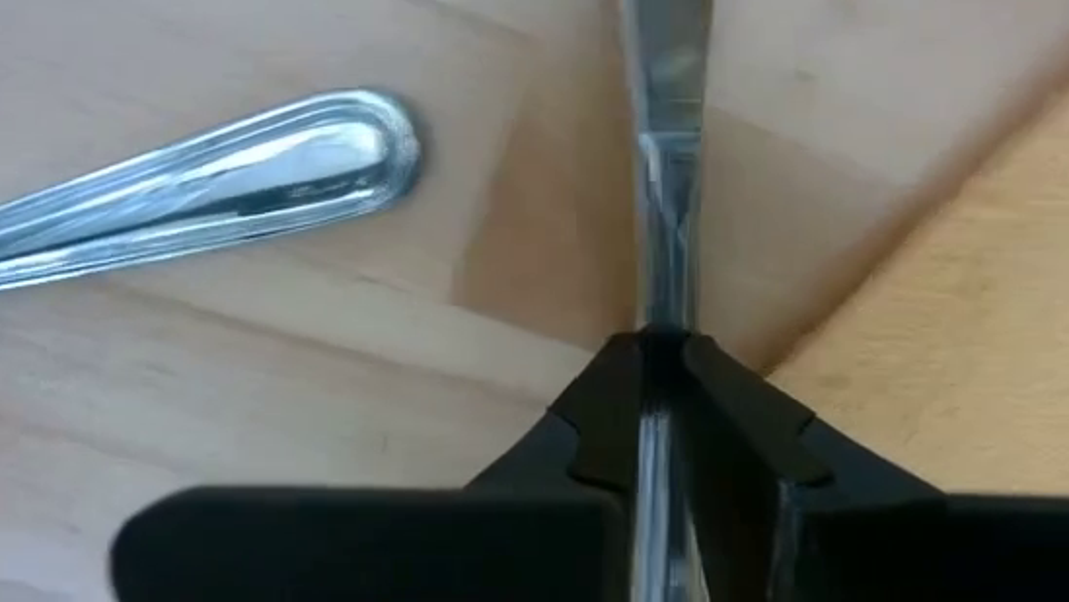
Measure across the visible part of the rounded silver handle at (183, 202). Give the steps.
Real size ≈ 1.7 cm
Opposite edges: (169, 145), (196, 251)
Apparent size = √((196 - 169)² + (251 - 145)²) = 109 px
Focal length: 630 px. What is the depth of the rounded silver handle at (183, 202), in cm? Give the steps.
Depth = focal length · real size / apparent size = 630 · 1.7 / 109 = 9.8 cm
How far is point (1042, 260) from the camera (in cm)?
11.3
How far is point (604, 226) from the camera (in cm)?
10.8
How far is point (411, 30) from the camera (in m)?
0.10
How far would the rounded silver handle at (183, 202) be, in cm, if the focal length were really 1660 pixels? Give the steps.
Depth = focal length · real size / apparent size = 1660 · 1.7 / 109 = 25.9 cm
